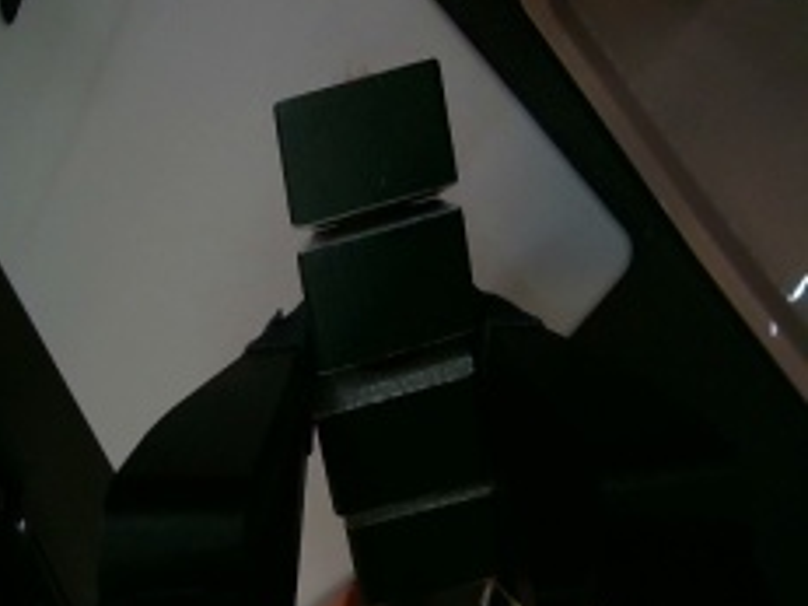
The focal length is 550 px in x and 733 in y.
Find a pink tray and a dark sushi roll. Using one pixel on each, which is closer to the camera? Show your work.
Pink tray: pixel (701, 19), depth ≈ 19.3 cm
Dark sushi roll: pixel (372, 148), depth ≈ 10.5 cm
Compare the depths: 10.5 < 19.3
Closer to the camera: dark sushi roll
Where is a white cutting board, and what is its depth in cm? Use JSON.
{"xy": [159, 124], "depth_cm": 30.2}
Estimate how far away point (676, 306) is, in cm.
20.3
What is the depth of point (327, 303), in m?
0.105
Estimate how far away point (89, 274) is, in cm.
33.4
